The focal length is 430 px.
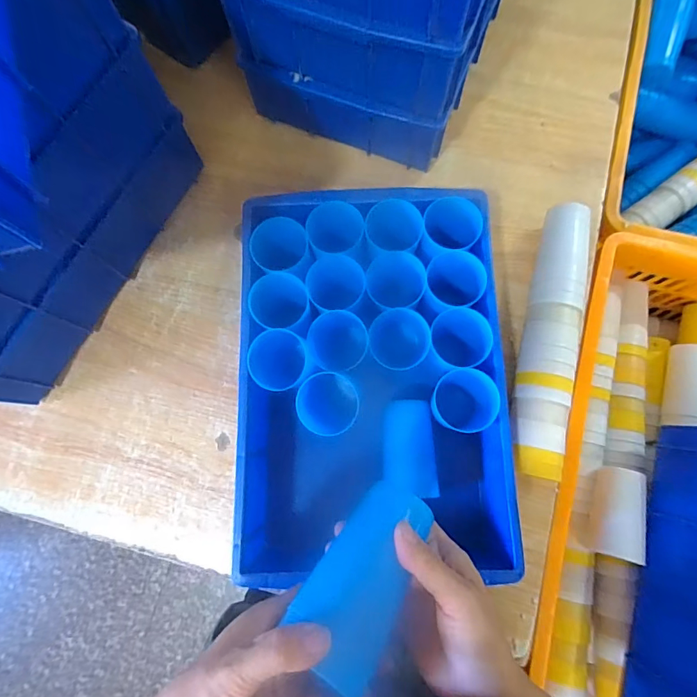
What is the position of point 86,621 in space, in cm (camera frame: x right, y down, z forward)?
(-72.9, 76.0, 118.7)

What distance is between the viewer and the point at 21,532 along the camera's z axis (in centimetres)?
122.1

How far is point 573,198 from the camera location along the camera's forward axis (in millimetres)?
586

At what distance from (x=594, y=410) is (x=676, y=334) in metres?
0.251

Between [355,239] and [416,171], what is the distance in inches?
8.10

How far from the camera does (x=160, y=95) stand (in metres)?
0.480

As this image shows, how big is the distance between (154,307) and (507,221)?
0.491m

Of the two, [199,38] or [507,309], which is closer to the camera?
[507,309]

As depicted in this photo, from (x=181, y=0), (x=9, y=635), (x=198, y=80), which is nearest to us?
(x=181, y=0)

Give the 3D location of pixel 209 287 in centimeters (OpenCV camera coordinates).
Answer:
(-18.6, -8.2, 57.2)

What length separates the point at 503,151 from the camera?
61.2 cm

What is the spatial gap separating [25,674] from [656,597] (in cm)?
154.3

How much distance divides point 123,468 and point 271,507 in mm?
187

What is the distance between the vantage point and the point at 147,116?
474 mm

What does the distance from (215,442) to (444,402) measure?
28.1 centimetres

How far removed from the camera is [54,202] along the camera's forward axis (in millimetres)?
422

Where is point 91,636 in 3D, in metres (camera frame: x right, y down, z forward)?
(-0.709, 0.794, 1.177)

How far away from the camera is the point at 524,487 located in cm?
51.5

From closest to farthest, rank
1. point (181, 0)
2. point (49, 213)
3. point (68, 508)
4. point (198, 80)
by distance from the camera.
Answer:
1. point (49, 213)
2. point (68, 508)
3. point (181, 0)
4. point (198, 80)

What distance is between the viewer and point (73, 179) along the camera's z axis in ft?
1.413

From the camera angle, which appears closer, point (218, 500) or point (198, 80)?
point (218, 500)

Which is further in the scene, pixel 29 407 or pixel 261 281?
pixel 29 407

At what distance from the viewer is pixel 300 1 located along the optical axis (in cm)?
43.0
